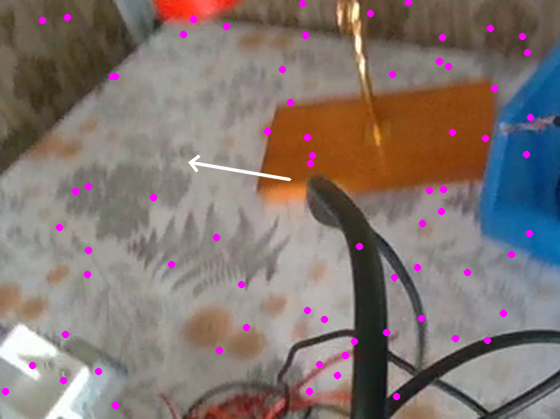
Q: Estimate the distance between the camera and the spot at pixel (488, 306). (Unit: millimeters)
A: 488
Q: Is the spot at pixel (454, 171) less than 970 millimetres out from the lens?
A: Yes
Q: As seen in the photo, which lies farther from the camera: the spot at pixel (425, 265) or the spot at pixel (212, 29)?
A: spot at pixel (212, 29)
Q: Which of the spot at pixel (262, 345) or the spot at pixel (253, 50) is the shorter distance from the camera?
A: spot at pixel (262, 345)
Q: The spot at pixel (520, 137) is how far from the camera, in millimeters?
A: 475
